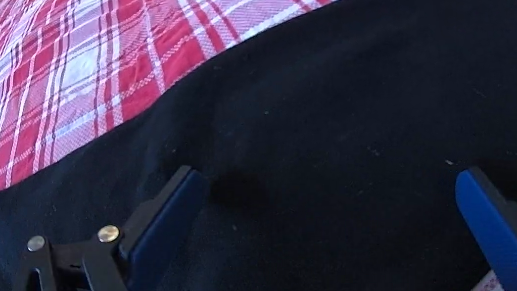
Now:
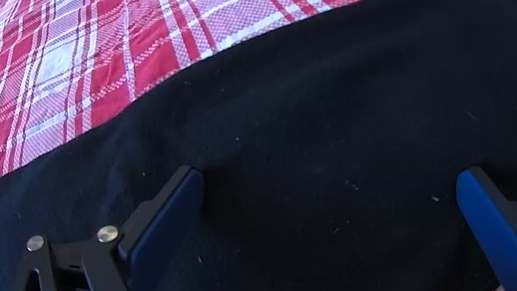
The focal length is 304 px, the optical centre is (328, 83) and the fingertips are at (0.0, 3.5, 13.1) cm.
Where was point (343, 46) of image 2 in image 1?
[358, 29]
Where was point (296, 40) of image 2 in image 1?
[315, 26]
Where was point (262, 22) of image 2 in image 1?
[281, 14]
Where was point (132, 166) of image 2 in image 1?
[165, 147]
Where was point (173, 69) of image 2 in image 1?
[201, 60]
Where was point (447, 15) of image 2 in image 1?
out of view
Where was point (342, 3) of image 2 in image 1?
out of view
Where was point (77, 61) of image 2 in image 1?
[102, 64]
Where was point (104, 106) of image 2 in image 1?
[135, 101]
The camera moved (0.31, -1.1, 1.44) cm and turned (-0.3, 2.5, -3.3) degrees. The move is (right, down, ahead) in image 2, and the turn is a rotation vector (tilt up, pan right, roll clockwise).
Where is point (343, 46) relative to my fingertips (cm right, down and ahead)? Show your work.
Same point in image 1: (358, 29)
Lens distortion: too large to triangulate
Depth ≈ 13.9 cm
Right of the camera = (x - centre x) · depth / focal length = (343 - 328) · 13.9 / 304 = 0.7 cm
Down from the camera = (y - centre y) · depth / focal length = (46 - 83) · 13.9 / 304 = -1.7 cm
From the fingertips = (right, down, depth) - fingertips = (0.7, -1.7, 13.9) - (0.0, 3.5, 13.1) = (0.7, -5.2, 0.8) cm
Between the fingers? no
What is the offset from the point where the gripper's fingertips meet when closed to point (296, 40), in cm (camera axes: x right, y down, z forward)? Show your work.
Same point in image 1: (315, 26)
Lens distortion: small
Without the rotation = (315, 26) rotated by (0.3, -2.5, 3.3) degrees = (305, 23)
Parallax in y = 23 - 40 = -17 px
Pixels from centre = 23 - 83 = -60 px
Depth = (focal length · move down - pixels from centre · move ahead) / parallax = (304 · (-1.1) - (-60) · 1.44) / (-17) = (-334.4 - (-86.4)) / (-17) = -248 / (-17) = 14.6 cm
Right of the camera = (x - centre x) · depth / focal length = (296 - 328) · 14.6 / 304 = -1.5 cm
Down from the camera = (y - centre y) · depth / focal length = (40 - 83) · 14.6 / 304 = -2.1 cm
From the fingertips = (right, down, depth) - fingertips = (-1.5, -2.1, 14.6) - (0.0, 3.5, 13.1) = (-1.5, -5.6, 1.5) cm
Between the fingers? no
